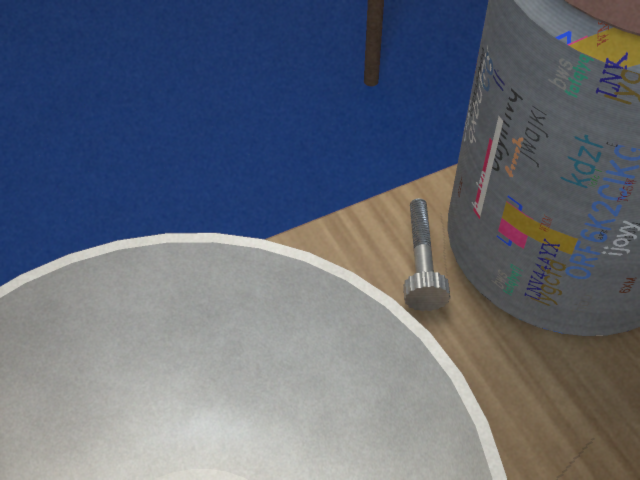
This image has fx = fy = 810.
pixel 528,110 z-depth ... 8 in
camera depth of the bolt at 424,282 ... 10 in
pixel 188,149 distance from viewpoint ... 56 in
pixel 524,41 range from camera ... 7 in
